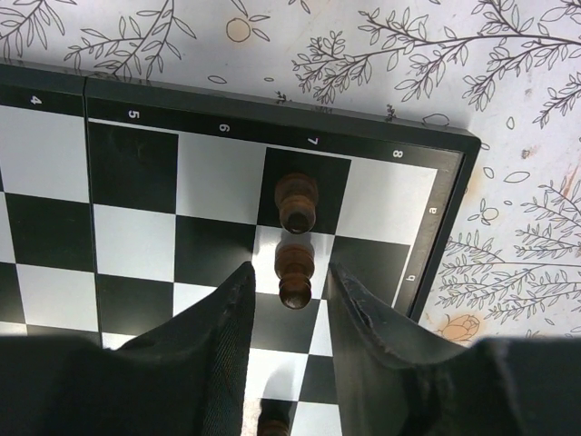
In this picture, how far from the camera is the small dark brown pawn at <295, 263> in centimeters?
15.0 cm

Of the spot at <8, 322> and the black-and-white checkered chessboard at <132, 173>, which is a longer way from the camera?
the spot at <8, 322>

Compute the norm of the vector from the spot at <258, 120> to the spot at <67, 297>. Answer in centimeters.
11.2 cm

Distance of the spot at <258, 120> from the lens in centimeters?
13.7 cm

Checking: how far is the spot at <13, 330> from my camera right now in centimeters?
17.4 cm

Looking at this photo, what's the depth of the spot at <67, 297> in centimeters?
16.7 cm

